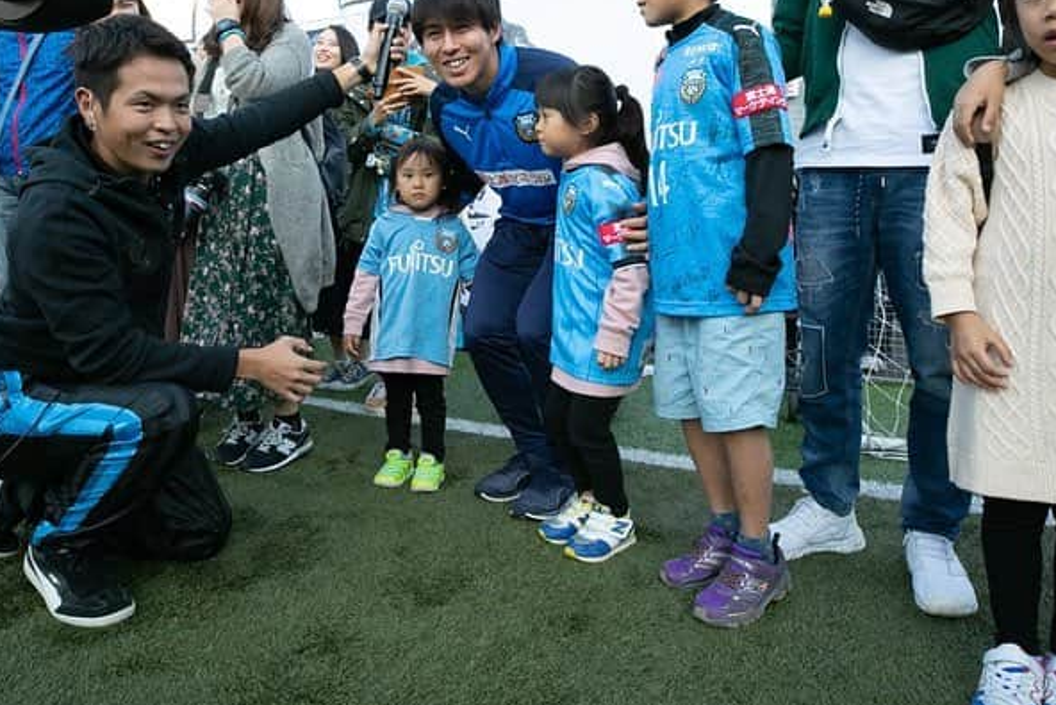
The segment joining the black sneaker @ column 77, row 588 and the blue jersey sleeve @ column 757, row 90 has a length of 151 cm.
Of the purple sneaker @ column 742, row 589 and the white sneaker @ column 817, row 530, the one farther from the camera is the white sneaker.
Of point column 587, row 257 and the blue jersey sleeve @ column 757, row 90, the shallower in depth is the blue jersey sleeve @ column 757, row 90.
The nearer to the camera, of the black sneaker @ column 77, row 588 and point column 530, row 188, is the black sneaker @ column 77, row 588.
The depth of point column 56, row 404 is 175 cm.
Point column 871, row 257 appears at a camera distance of 180 cm.
